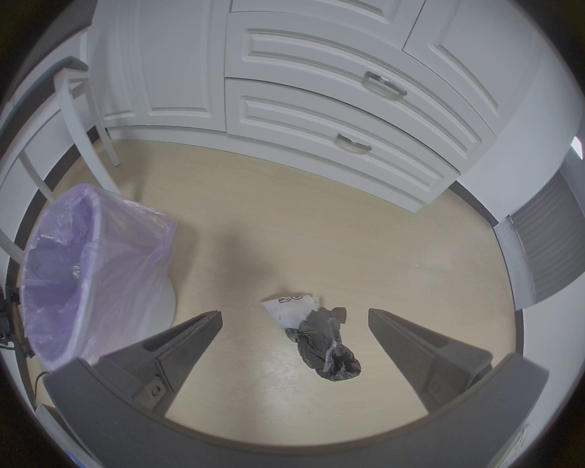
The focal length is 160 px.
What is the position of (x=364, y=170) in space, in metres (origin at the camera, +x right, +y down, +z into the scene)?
(0.240, -0.212, 0.474)

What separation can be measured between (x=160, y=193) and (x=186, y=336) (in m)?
0.513

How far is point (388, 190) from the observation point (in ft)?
1.730

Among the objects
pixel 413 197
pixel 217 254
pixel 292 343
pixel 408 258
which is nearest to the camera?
pixel 292 343

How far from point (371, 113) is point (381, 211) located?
0.338 metres

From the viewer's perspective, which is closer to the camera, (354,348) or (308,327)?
(308,327)

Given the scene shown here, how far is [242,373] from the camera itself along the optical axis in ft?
0.771

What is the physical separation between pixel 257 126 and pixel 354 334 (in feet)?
2.028

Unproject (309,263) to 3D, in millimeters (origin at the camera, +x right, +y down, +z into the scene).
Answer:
(41, 71, 378)

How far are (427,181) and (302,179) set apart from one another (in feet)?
1.480

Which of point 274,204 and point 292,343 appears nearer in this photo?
point 292,343

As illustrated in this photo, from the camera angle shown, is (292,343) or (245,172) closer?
(292,343)

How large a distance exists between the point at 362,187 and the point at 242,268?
0.497 meters

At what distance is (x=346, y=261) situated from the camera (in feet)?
1.319

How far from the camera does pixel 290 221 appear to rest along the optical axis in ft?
1.401

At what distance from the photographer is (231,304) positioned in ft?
0.977

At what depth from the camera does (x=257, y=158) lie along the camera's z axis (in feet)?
1.746

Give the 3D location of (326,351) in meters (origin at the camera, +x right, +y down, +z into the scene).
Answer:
(0.039, 0.134, 0.154)

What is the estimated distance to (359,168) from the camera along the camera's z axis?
18.69 inches

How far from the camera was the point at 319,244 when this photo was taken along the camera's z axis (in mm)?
411

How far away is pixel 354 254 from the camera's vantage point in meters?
0.419

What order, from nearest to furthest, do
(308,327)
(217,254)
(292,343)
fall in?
(308,327)
(292,343)
(217,254)

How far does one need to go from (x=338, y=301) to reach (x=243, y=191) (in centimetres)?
39.3
